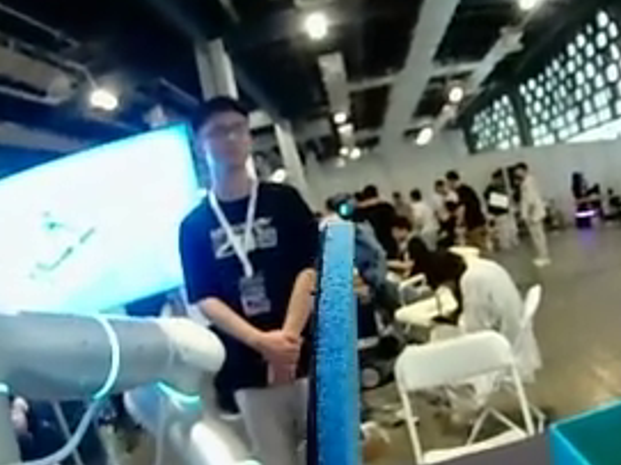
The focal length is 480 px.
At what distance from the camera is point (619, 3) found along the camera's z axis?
225.66 inches

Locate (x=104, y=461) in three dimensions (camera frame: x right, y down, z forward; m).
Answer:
(-1.380, 1.403, 2.668)

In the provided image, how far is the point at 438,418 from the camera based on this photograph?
2619 millimetres

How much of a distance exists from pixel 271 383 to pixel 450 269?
1120mm

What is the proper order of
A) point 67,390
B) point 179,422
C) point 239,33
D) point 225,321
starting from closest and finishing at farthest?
point 67,390
point 179,422
point 225,321
point 239,33

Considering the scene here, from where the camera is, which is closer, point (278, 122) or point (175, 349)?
point (175, 349)

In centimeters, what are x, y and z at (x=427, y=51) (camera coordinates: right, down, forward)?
(167.3, -281.4, 683.0)

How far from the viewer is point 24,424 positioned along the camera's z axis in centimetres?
134.0

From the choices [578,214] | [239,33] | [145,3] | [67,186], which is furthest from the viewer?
[578,214]

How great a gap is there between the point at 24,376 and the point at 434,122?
288.17 inches

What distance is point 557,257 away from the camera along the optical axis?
5806mm

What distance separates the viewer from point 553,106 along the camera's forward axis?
7024 millimetres

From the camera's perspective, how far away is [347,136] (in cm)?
698.5

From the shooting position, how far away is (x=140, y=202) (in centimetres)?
187.0

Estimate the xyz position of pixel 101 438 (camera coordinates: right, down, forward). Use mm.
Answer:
(-1406, 1274, 2749)

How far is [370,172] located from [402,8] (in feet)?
8.094

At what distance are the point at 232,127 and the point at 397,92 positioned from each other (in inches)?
238.54

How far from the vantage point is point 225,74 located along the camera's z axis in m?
6.001

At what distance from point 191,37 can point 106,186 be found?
14.262ft

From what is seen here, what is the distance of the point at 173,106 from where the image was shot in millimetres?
6601

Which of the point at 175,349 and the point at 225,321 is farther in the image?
the point at 225,321

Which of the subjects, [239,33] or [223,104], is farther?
[239,33]

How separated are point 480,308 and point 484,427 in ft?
2.155
